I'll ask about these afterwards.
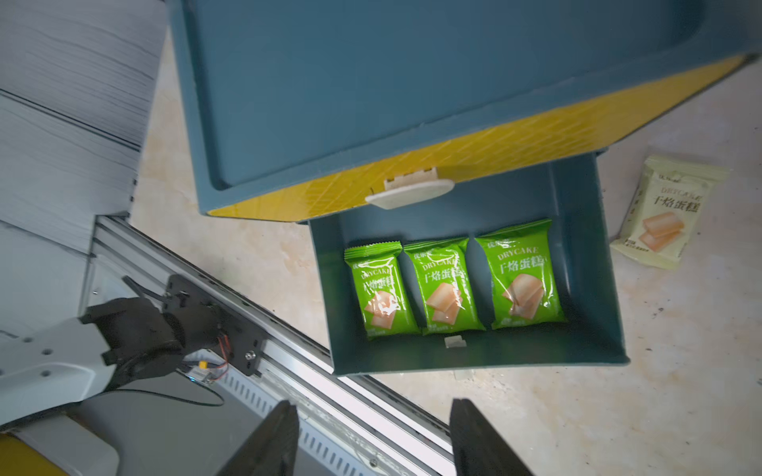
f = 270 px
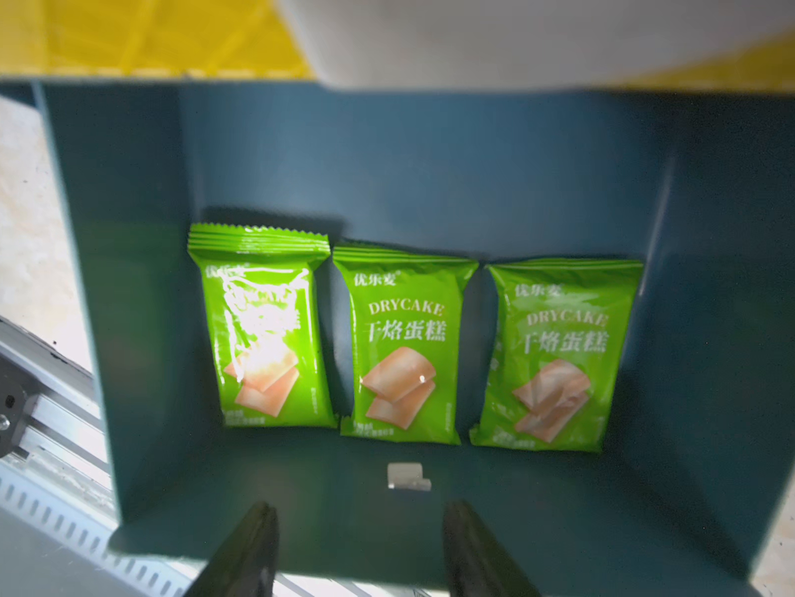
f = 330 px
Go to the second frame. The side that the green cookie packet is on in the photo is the right.
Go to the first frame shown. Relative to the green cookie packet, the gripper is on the left.
